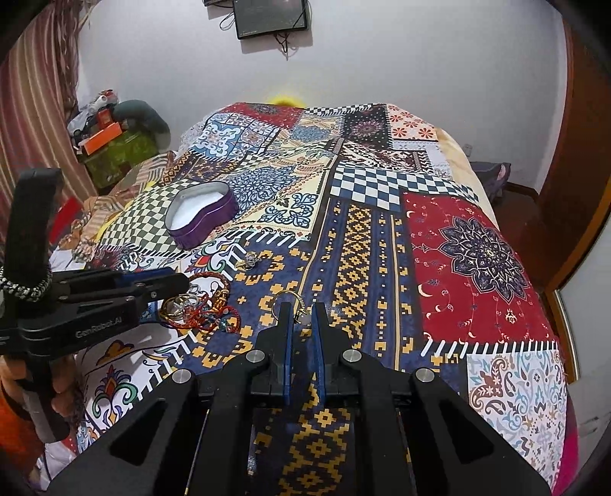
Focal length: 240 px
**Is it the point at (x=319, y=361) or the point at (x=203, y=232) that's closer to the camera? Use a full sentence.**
Looking at the point at (x=319, y=361) and the point at (x=203, y=232), what sits nearer the lens is the point at (x=319, y=361).

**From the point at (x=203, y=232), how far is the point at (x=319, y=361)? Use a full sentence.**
The point at (x=319, y=361) lies at a distance from the point at (x=203, y=232) of about 0.245 metres.

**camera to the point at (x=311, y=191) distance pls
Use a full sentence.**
The point at (x=311, y=191) sits 0.253 metres from the camera.

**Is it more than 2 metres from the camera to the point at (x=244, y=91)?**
Nope

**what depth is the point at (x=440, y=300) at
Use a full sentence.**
Looking through the camera, the point at (x=440, y=300) is about 0.152 metres away.

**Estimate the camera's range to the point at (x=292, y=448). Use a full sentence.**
Looking through the camera, the point at (x=292, y=448) is about 0.077 metres away.

